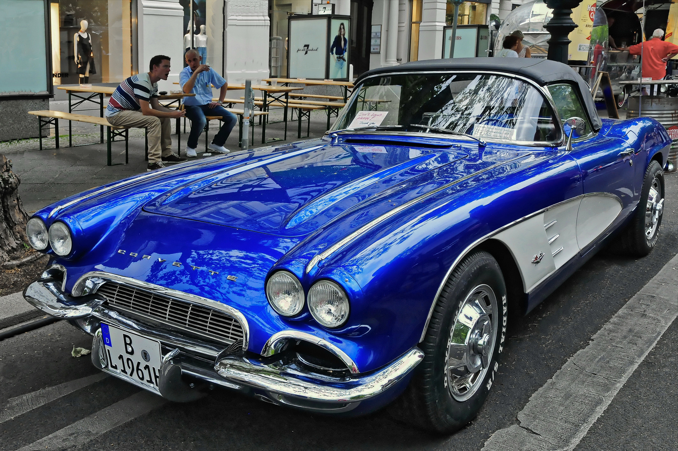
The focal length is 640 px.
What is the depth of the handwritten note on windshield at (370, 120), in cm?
404.7
